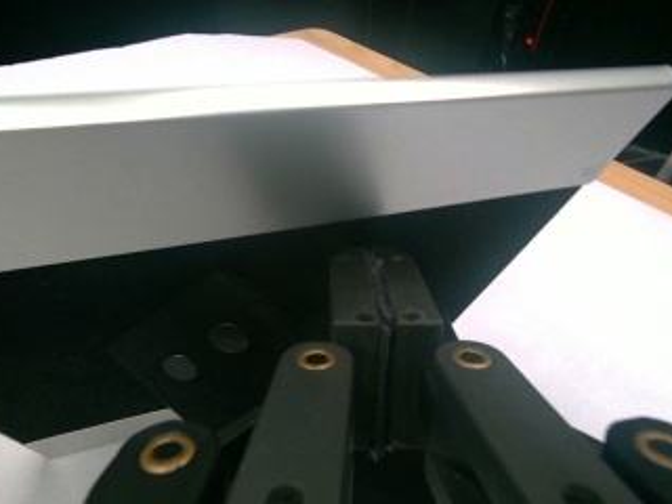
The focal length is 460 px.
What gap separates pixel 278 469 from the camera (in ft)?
0.165

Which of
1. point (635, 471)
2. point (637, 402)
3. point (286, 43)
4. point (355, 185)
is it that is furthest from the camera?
point (286, 43)

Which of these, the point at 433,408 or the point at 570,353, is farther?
the point at 570,353

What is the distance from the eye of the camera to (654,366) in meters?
0.232

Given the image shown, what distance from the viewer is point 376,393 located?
0.082 m

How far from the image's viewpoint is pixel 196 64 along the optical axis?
431mm

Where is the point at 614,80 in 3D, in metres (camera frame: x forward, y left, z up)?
(0.100, -0.060, 0.037)

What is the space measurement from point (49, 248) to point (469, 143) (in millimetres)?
86

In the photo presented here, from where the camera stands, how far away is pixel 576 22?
1492mm

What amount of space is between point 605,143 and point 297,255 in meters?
0.082

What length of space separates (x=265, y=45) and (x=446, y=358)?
493 mm

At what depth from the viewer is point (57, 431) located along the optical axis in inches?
6.11

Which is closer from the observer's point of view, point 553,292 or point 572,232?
point 553,292

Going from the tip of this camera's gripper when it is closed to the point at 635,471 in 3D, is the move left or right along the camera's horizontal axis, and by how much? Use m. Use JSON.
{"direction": "right", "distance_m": 0.026}

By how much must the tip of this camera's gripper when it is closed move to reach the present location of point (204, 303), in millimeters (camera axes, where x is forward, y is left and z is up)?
(3, 40, -5)

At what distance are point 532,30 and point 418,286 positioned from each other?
1803 mm

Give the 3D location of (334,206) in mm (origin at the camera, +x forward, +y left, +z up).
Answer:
(104, 0, 10)

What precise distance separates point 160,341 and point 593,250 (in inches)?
10.87

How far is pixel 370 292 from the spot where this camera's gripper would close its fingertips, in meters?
0.026

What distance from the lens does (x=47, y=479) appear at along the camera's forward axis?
0.533ft

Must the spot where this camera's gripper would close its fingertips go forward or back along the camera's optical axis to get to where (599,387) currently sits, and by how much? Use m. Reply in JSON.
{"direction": "forward", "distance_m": 0.107}

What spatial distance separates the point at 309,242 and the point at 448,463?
0.167 feet

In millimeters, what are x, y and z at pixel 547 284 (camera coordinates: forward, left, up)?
(267, -123, -19)

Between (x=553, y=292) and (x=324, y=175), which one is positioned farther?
(x=553, y=292)

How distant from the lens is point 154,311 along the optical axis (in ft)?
0.382

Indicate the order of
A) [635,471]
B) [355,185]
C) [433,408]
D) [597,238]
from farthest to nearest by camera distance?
1. [597,238]
2. [355,185]
3. [433,408]
4. [635,471]

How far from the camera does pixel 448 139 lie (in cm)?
9.6
